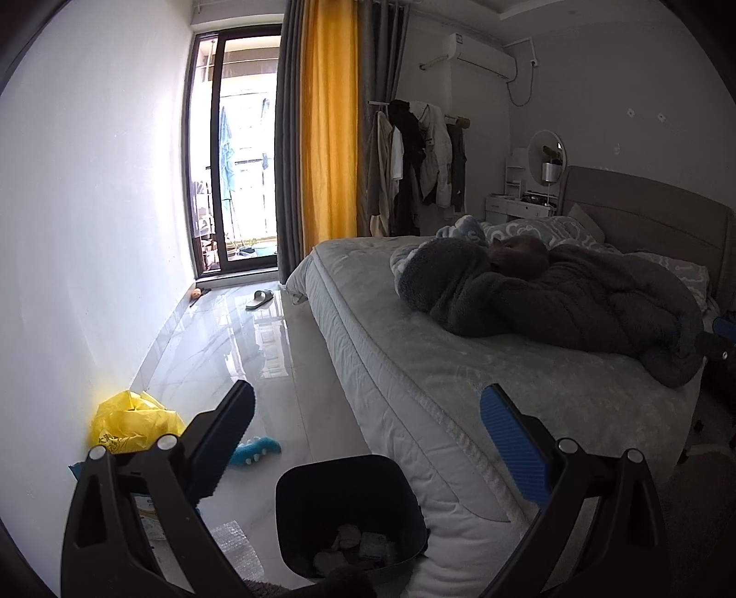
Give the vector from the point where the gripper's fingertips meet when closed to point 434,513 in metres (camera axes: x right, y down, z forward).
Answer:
(0.094, 0.247, 0.168)

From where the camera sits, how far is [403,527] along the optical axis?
443mm

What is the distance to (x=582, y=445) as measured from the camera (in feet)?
0.79

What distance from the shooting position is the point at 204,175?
6.027 ft

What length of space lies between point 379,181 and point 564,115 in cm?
187.3

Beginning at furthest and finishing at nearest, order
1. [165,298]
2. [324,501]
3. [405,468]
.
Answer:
[165,298]
[324,501]
[405,468]

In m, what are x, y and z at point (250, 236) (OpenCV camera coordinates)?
(-0.972, -0.585, 2.209)

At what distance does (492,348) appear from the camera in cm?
48.5

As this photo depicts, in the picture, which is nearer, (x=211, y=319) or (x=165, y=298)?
(x=165, y=298)

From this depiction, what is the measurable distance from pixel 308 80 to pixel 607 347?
2.21 meters

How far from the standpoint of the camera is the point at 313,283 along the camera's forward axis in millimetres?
1135

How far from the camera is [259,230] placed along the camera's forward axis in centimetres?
222.0

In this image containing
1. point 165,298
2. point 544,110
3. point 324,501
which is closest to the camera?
point 324,501

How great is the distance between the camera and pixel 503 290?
484 mm

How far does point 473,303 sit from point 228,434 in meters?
0.48

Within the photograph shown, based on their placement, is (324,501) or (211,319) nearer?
(324,501)

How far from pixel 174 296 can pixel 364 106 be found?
6.170ft

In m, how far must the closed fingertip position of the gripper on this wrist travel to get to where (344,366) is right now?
0.57

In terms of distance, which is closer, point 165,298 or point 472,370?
point 472,370

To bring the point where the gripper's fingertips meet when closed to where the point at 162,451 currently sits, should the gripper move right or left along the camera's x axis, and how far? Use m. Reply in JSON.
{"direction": "left", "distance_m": 0.063}

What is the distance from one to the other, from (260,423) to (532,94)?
3.29 meters

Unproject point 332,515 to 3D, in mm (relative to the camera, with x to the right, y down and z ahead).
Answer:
(-74, 465, 496)

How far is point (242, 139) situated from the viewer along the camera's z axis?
184.0 centimetres

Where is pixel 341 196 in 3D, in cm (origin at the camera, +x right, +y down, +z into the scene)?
(-18.1, -79.4, 196.1)

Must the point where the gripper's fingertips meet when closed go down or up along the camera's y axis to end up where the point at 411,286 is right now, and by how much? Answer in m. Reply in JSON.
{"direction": "up", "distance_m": 0.074}

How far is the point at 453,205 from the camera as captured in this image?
2149mm

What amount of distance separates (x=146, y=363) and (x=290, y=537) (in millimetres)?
1117
